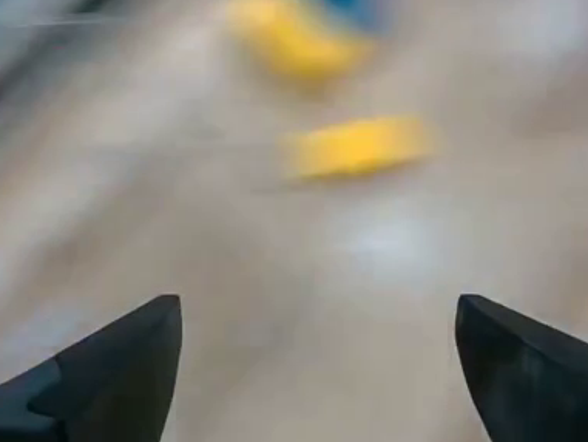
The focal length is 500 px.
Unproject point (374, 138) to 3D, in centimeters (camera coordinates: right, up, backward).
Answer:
(4.9, 5.1, -31.1)

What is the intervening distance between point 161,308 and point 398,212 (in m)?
0.24

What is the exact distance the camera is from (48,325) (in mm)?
269

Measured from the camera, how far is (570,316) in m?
0.33

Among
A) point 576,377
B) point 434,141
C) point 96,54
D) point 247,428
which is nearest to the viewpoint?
point 576,377

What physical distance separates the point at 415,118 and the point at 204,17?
0.15 metres

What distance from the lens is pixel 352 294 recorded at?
11.93 inches

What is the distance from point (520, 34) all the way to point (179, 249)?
28.4 centimetres

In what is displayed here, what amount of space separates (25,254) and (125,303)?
0.205ft

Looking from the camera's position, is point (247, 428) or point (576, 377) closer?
point (576, 377)

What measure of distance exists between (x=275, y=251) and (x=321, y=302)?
41mm

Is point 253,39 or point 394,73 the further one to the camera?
point 394,73

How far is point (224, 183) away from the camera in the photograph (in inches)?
11.94

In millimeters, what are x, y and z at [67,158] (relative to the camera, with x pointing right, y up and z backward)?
(-133, 37, -289)

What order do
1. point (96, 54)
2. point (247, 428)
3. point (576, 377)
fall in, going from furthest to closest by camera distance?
point (96, 54) > point (247, 428) > point (576, 377)

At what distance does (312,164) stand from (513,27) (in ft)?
0.63

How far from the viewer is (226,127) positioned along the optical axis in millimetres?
311

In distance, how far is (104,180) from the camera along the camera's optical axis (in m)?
0.29

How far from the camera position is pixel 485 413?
0.10 metres

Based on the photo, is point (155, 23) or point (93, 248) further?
point (155, 23)

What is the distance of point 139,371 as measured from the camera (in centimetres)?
7.9

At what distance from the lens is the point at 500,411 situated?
9.0cm

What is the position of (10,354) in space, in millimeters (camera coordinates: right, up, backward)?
(-154, -72, -262)
